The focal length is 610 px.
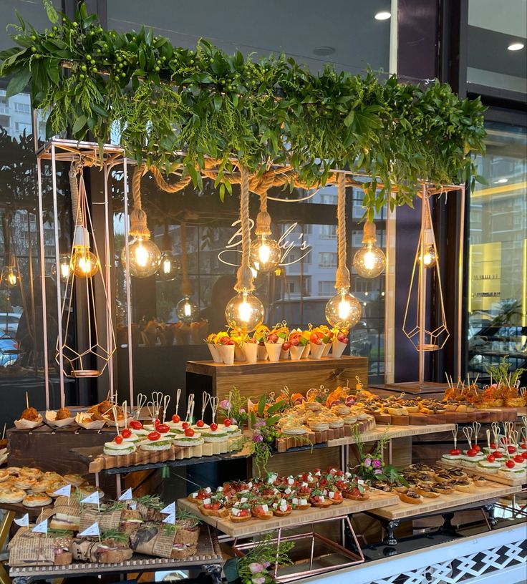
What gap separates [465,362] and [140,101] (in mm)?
4683

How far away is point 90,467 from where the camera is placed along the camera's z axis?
2936 mm

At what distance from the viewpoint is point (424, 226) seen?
5137 mm

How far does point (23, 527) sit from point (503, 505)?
10.4 feet

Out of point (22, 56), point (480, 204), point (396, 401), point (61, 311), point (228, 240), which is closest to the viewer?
point (22, 56)

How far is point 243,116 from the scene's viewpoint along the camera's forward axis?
10.4ft

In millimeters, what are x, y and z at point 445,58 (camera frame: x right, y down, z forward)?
(1826, -2343, 6070)

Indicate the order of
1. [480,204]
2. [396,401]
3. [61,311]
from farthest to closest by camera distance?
[480,204] > [396,401] > [61,311]

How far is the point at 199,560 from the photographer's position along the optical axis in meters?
2.80

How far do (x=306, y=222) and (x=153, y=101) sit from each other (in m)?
2.85

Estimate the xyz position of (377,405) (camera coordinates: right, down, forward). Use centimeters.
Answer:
(81, 80, 427)

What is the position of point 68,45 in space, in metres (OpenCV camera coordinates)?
(-0.89, -1.12, 2.75)

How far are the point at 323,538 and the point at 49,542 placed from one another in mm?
1747

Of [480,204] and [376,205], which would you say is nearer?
[376,205]

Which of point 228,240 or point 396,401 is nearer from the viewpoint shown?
point 396,401

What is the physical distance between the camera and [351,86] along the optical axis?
10.9 feet

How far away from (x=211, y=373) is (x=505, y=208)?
4204mm

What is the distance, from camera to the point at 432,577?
3.52 meters

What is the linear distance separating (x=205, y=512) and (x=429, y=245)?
3.15 meters

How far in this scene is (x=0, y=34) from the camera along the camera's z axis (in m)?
4.28

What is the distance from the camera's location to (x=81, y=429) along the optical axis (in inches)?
132

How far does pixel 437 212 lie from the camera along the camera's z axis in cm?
618

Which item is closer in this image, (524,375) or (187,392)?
(187,392)
